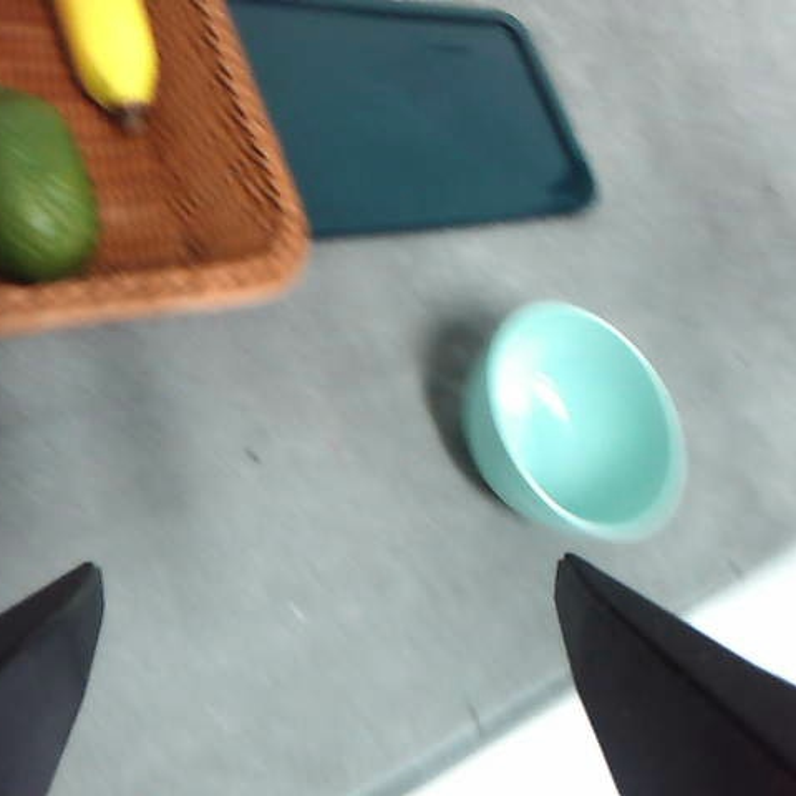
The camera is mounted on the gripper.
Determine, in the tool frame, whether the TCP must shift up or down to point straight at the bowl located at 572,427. For pointing at the bowl located at 572,427, the required vertical shift in the tool frame is down.
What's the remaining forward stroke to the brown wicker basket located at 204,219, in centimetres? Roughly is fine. 26 cm from the fingertips.
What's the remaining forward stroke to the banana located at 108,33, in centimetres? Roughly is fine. 27 cm from the fingertips.
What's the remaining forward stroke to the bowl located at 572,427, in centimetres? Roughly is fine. 30 cm from the fingertips.
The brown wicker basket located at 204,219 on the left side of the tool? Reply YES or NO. YES.
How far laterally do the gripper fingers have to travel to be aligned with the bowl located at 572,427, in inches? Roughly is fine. Maybe 5 in to the right.
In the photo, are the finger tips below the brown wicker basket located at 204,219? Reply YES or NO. YES.
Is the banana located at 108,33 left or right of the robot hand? Looks like left.
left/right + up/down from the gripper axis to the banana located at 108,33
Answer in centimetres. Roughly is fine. Go 10 cm to the left and 11 cm up.
